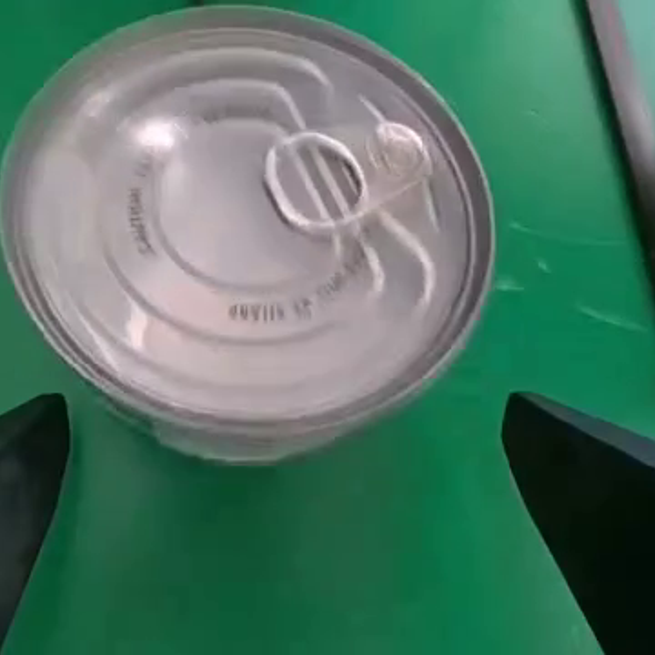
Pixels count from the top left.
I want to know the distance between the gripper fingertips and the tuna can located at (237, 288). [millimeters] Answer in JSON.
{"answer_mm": 31}
